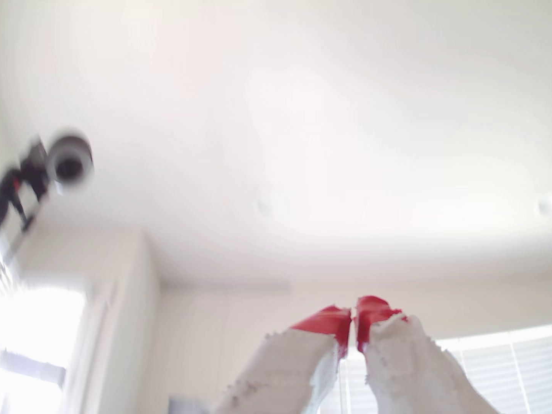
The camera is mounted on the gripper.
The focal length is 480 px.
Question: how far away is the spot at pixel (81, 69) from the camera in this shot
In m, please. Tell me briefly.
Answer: The distance between the lens and the spot at pixel (81, 69) is 0.863 m.

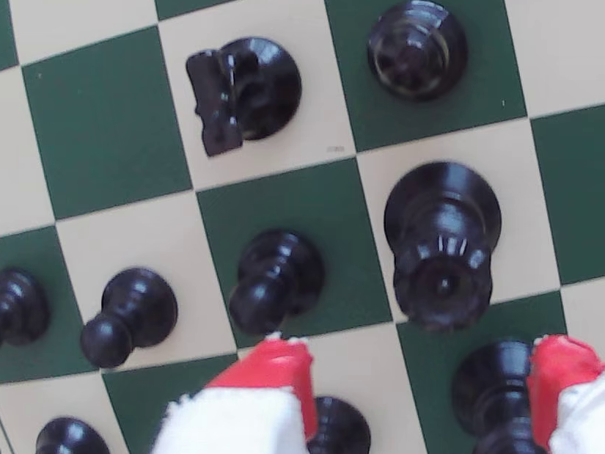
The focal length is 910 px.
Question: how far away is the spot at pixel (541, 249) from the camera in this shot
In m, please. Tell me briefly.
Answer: The distance between the lens and the spot at pixel (541, 249) is 0.185 m.

